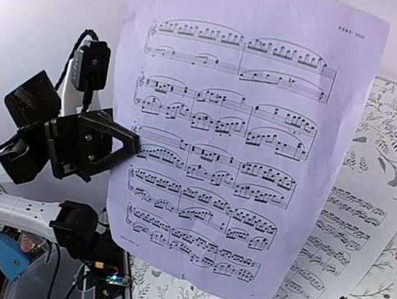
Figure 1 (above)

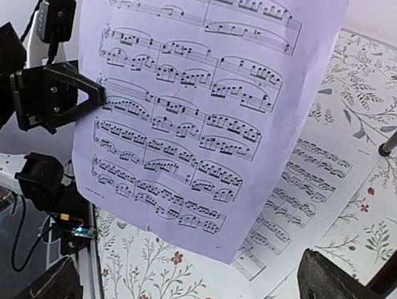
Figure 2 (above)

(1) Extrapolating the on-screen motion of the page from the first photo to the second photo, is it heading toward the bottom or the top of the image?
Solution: the top
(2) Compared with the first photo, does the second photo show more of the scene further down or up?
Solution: down
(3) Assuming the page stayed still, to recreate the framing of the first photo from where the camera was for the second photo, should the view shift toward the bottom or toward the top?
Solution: toward the top
